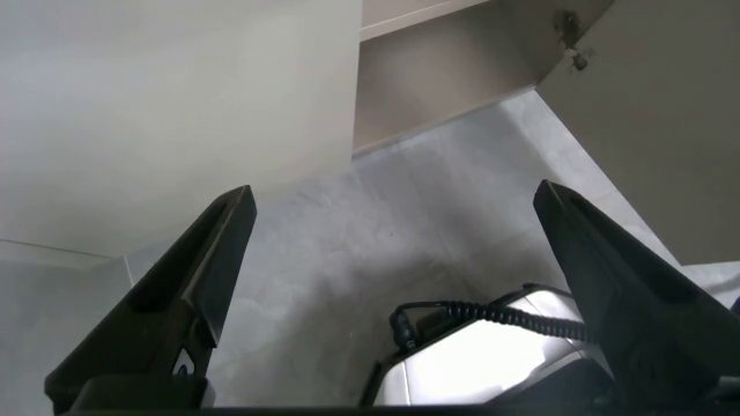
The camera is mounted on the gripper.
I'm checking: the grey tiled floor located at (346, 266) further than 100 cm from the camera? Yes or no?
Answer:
No.
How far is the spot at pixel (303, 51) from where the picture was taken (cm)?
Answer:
31.0 cm.
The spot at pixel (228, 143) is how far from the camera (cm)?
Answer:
38.9 cm.
